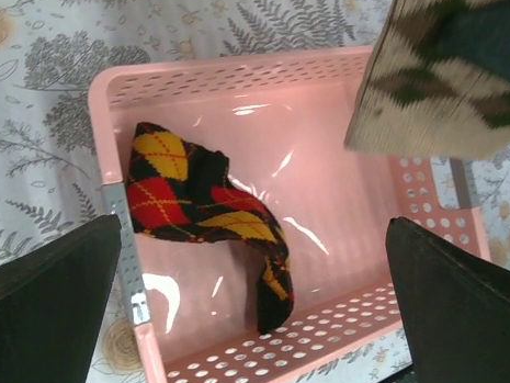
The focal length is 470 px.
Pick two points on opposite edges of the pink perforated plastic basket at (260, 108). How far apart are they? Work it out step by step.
Real size ~ 20.8 cm
Edges: (247, 56), (330, 359)
Apparent size = sqrt((330 - 247)**2 + (359 - 56)**2) = 314 px
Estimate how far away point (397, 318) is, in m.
0.350
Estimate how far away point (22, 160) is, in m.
0.316
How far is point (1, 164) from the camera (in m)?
0.309
